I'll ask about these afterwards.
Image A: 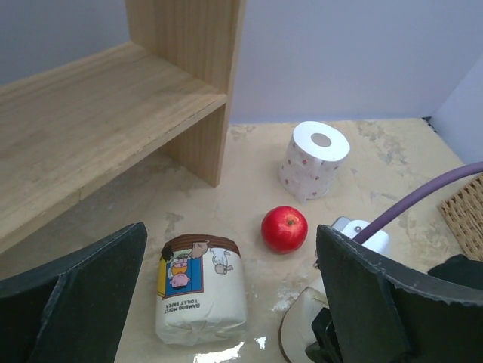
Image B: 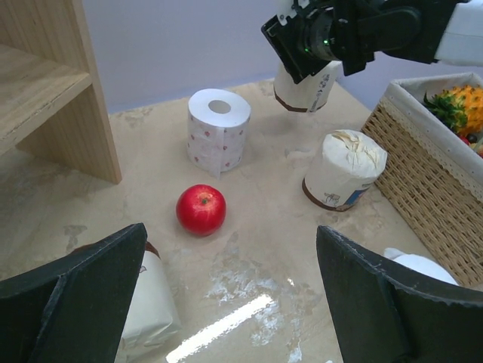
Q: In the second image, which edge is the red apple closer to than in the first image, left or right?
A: Left
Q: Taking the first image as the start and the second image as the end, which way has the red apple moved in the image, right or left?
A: Left
